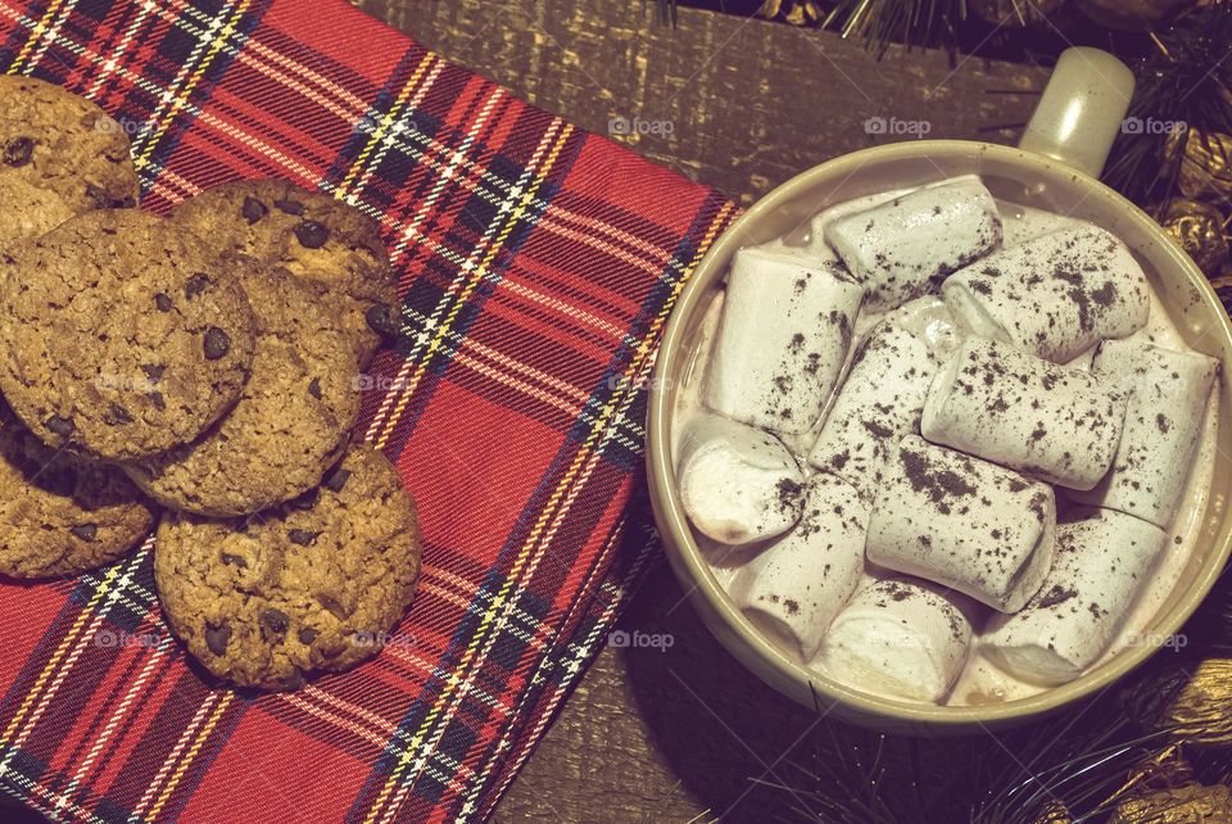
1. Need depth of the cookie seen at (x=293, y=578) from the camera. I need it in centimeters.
roughly 36 centimeters
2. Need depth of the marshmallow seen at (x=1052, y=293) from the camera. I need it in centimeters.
roughly 34 centimeters
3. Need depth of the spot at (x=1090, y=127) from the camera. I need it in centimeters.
roughly 34 centimeters
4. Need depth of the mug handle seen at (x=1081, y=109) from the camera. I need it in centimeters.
roughly 33 centimeters
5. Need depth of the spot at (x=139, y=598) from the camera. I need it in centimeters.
roughly 37 centimeters
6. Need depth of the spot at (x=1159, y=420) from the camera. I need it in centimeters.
roughly 34 centimeters
